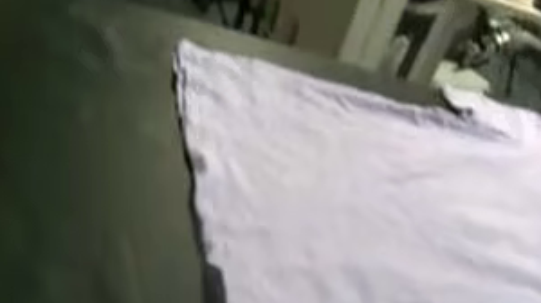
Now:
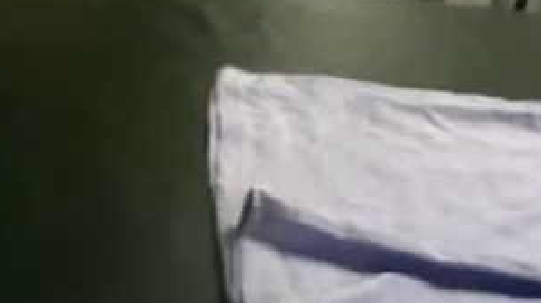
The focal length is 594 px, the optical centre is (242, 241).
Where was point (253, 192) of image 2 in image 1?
moved
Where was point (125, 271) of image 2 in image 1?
out of view
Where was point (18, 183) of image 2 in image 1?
out of view
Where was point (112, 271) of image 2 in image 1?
out of view
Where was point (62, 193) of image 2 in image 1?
out of view
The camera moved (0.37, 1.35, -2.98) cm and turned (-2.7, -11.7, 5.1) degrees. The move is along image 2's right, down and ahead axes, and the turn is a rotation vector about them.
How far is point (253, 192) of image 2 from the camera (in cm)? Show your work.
Same point in image 1: it moved, so can't triangulate
Depth ≈ 31.8 cm
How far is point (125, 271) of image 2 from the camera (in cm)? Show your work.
Same point in image 1: out of view, so can't triangulate
Depth ≈ 29.9 cm
